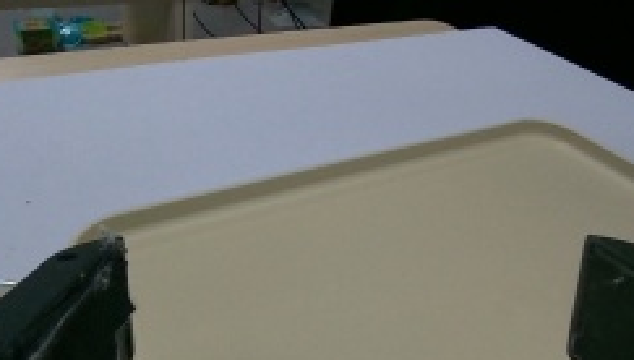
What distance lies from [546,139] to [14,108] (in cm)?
39.1

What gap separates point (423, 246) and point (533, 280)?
0.200 feet

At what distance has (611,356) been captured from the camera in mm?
84

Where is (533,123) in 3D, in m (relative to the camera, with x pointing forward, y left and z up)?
(0.449, -0.169, 0.043)

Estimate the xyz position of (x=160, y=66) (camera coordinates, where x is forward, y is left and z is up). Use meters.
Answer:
(0.470, 0.129, 0.093)

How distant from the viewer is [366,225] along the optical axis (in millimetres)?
323

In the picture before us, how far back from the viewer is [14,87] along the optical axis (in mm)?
404

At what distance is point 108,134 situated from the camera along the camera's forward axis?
1.216 ft

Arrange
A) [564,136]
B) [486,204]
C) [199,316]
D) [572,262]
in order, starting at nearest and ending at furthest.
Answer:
[199,316] → [572,262] → [486,204] → [564,136]

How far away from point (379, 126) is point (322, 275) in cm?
18.4

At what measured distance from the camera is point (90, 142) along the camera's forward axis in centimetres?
35.9

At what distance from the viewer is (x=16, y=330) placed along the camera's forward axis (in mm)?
65

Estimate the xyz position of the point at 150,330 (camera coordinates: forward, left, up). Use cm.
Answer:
(23.7, 7.2, -6.5)

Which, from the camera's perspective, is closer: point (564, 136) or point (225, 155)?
point (225, 155)

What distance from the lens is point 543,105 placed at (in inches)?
20.24

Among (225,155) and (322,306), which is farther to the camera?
(225,155)

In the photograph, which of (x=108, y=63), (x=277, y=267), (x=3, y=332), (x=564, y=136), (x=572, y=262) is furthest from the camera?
(x=108, y=63)

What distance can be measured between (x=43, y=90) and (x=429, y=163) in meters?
0.280

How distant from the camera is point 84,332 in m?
0.076

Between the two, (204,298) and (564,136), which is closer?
(204,298)

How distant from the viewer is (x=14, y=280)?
0.833ft

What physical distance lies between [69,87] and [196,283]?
0.750 ft

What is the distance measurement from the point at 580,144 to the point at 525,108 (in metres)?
0.079
